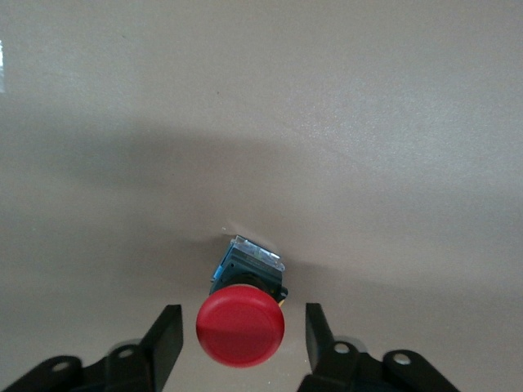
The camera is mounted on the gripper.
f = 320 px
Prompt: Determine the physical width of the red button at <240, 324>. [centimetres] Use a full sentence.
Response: The true width of the red button at <240, 324> is 3.7 cm.

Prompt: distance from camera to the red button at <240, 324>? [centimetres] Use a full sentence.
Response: The z-distance from the camera to the red button at <240, 324> is 13.4 cm.

